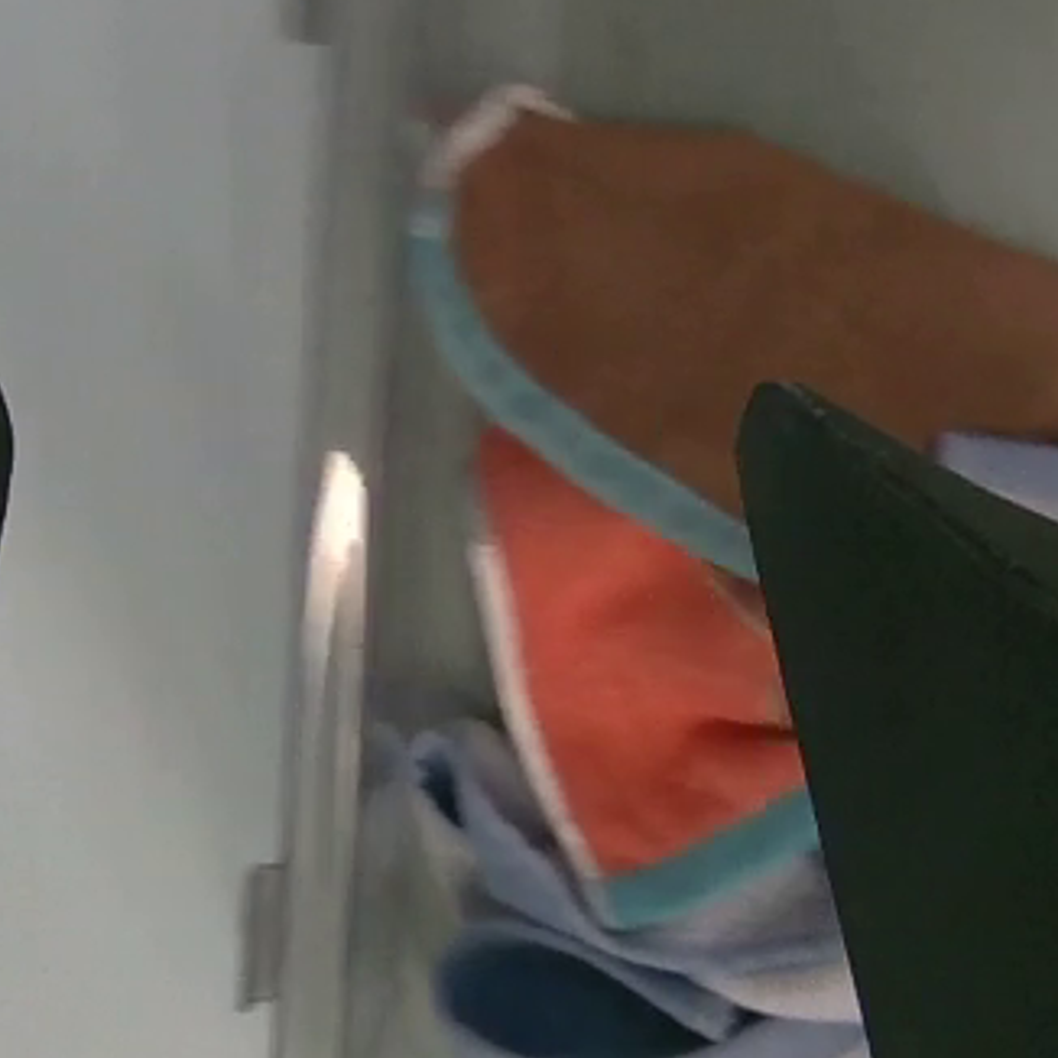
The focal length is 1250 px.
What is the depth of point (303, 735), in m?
0.378
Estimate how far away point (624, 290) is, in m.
0.355
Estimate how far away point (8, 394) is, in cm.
39.6
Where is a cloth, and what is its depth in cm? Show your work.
Location: (634, 653)
Edges: (595, 498), (690, 905)
Apparent span = √((690 − 595)² + (905 − 498)²) = 418 px
Actual span ≈ 11.2 cm
Distance from the camera = focal length × actual span / apparent span = 1250 × 11.2 / 418 = 33.5 cm
